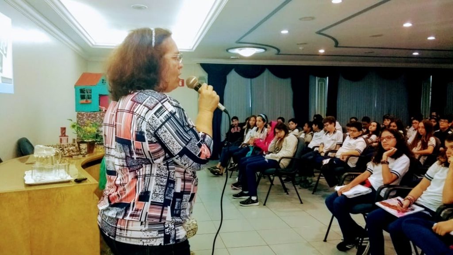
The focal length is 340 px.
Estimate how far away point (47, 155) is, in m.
2.240
